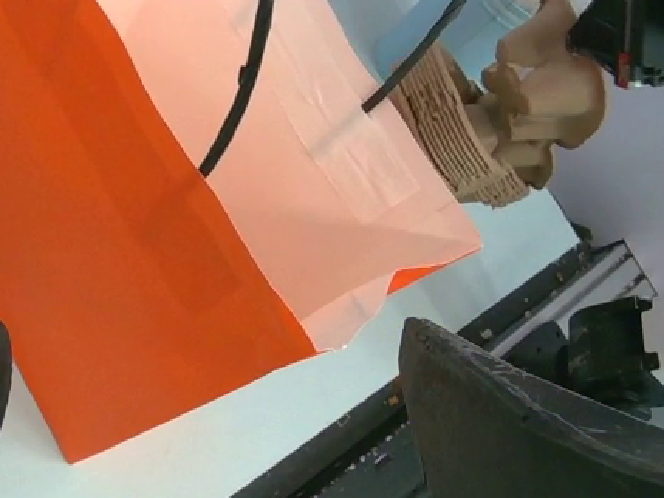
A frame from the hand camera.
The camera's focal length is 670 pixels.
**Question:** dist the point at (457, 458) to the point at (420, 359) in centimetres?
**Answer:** 2.4 cm

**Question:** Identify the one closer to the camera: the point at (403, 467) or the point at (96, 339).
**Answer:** The point at (96, 339)

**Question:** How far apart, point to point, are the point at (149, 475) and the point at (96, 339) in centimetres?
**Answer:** 16.4 cm

